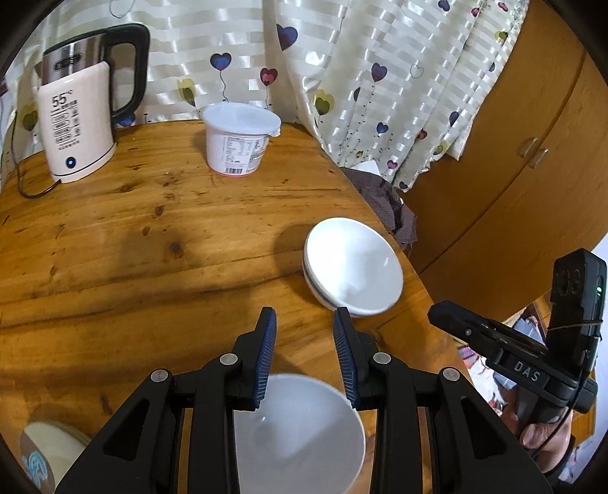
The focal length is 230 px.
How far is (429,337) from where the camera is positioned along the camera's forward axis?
0.279 m

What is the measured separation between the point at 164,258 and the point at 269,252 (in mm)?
125

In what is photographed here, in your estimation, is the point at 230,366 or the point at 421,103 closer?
the point at 230,366

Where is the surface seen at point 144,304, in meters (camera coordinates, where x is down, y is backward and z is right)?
(0.049, -0.189, -0.156)

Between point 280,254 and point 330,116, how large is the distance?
1.602ft

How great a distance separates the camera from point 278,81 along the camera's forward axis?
1.468 ft

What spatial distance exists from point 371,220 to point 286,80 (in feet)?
1.260

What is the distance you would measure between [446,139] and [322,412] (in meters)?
0.919

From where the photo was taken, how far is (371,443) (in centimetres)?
17.5

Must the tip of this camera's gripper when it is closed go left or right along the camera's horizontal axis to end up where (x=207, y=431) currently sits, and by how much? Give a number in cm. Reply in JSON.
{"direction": "left", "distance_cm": 2.5}

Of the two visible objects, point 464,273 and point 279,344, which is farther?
point 464,273

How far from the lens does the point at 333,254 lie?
261 mm

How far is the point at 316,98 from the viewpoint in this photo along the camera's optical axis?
534 millimetres

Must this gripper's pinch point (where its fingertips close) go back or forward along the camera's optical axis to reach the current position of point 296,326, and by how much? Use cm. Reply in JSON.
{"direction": "forward", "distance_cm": 10.3}

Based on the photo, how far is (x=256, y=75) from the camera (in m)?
0.418

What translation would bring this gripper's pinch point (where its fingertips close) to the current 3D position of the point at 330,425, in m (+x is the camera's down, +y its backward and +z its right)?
(0.102, -0.019, 0.023)

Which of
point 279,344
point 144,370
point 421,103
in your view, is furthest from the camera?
point 421,103

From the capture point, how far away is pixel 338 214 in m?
0.364

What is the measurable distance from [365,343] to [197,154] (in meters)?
0.390

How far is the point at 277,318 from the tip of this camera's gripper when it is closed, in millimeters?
109

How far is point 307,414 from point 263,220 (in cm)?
23.4

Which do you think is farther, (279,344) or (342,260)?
(342,260)

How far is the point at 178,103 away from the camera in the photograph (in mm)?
368

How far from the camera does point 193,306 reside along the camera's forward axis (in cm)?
20.8

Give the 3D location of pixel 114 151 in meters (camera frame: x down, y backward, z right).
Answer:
(-0.188, -0.288, -0.339)

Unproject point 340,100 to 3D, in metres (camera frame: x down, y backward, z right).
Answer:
(-0.406, -0.510, 0.100)

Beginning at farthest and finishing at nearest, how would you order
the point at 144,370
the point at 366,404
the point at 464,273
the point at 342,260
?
the point at 464,273 → the point at 342,260 → the point at 144,370 → the point at 366,404
